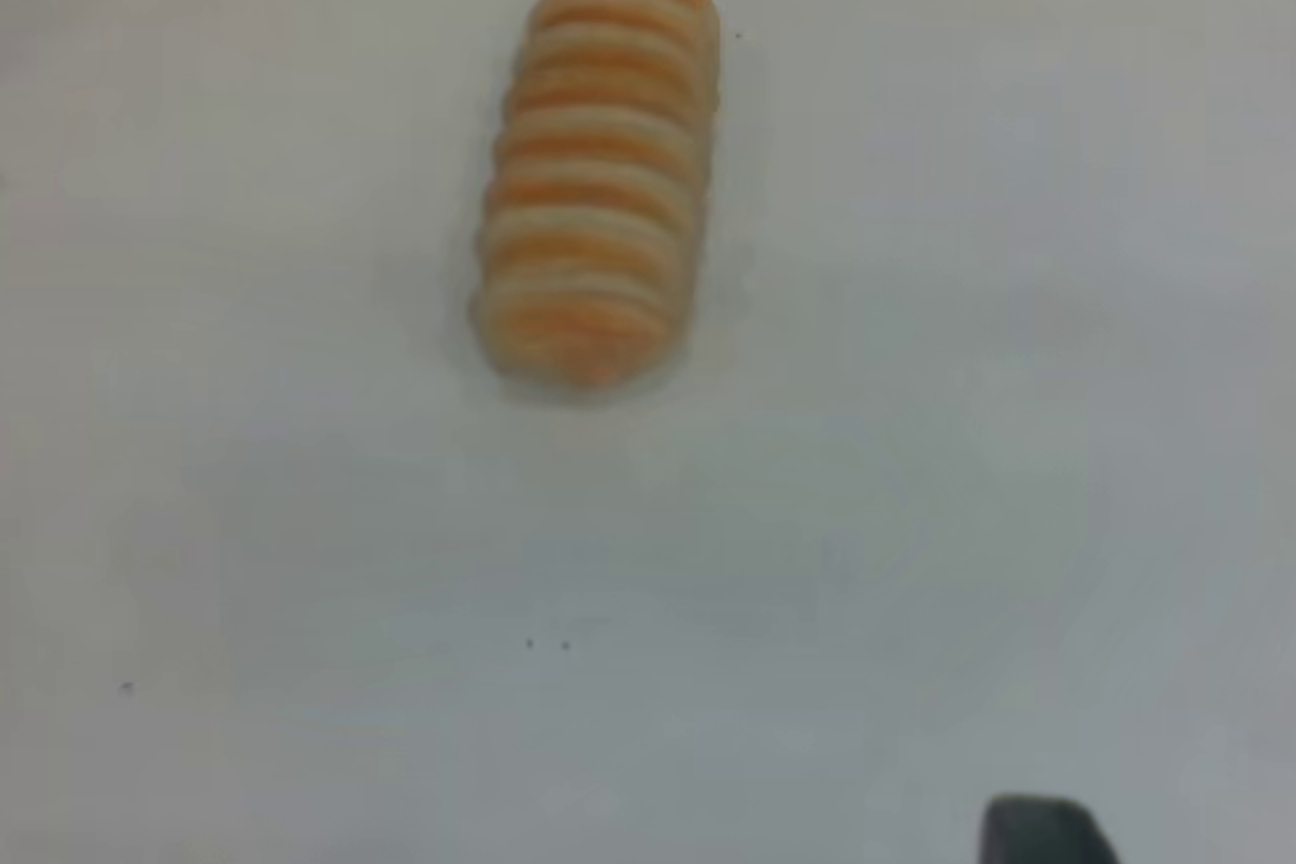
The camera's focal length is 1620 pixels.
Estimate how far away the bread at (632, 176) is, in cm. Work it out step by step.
True size ≈ 6.5 cm
Edges: (492, 154), (711, 189)
Apparent size = √((711 - 492)² + (189 - 154)²) = 222 px
Depth = focal length × true size / apparent size = 1620 × 6.5 / 222 = 47.4 cm
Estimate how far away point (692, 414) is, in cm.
47.9
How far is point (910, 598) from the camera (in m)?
0.454
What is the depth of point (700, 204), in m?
0.478
